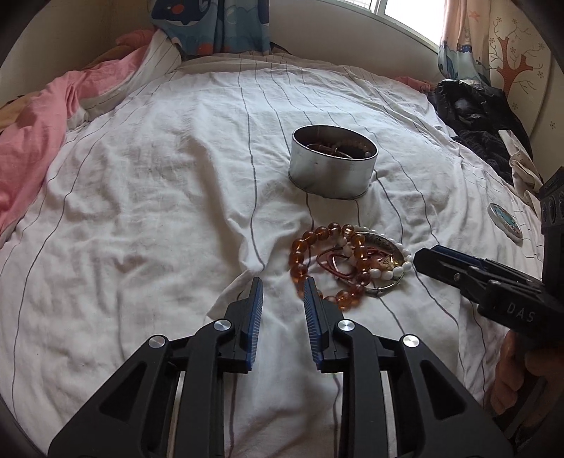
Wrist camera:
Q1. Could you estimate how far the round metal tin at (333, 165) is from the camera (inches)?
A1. 7.7

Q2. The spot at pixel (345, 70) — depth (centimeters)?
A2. 70.3

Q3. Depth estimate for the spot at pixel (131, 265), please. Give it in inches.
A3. 4.9

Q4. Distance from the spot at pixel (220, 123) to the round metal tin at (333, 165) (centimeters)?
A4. 19.0

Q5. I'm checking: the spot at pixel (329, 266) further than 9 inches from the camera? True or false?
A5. false

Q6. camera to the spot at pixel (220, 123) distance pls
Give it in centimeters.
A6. 28.4

